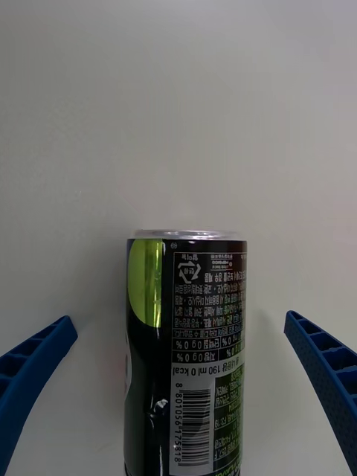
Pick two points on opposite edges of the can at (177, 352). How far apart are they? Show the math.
Actual size: about 4.7 cm
Opposite edges: (127, 352), (243, 354)
Apparent size = sqrt((243 - 127)^2 + (354 - 352)^2) = 116 px
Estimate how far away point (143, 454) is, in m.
0.109
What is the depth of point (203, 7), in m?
0.160
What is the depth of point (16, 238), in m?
0.131
